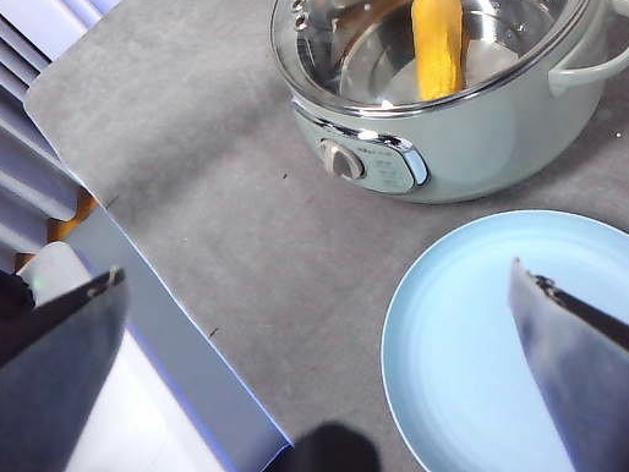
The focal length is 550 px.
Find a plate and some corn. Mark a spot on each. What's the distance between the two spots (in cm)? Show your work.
Plate: pixel (461, 331), depth ≈ 39.4 cm
Corn: pixel (437, 38), depth ≈ 44.4 cm
Gap across the image ≈ 22.2 cm
Depth gap = 44.4 - 39.4 = 5.0 cm
Distance = √(gap across the image² + depth gap²) = √(22.2² + 5.0²) = 22.8 cm
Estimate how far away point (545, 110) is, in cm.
36.0
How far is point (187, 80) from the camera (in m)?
0.677
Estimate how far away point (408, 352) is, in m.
0.397
